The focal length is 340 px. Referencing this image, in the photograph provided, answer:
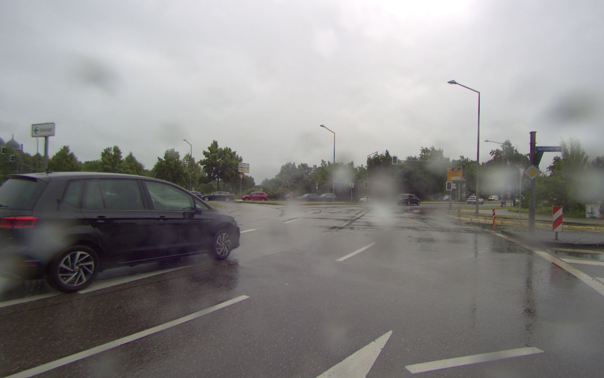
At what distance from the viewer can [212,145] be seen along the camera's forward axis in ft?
199

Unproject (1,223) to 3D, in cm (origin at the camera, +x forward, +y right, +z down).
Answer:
(393, -353, 39)

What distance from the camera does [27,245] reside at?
13.7 feet

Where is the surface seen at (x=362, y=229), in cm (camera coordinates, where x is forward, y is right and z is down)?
(1201, 214, 138)

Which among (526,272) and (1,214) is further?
(526,272)

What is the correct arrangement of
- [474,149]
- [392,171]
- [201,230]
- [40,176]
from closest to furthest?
[40,176] < [201,230] < [474,149] < [392,171]

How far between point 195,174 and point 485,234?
61132 mm

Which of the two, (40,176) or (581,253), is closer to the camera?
(40,176)

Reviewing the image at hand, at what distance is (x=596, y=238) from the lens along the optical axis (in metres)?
10.2

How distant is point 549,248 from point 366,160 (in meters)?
67.7

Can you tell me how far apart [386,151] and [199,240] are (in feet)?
237

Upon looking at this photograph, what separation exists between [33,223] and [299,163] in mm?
32094

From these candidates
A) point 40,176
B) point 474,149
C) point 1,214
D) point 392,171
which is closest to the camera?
point 1,214

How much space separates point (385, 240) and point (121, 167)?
62980 millimetres

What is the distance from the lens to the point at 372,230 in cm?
1171

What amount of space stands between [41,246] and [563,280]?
12.9 metres

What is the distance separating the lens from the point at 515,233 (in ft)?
37.5

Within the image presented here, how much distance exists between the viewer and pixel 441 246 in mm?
38685

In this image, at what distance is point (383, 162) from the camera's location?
242ft

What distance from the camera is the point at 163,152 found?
6213 cm

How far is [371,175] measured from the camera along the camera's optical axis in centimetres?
7732

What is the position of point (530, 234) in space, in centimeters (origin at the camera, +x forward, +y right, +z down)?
(1104, 734, 140)

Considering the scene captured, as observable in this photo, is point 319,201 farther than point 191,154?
No
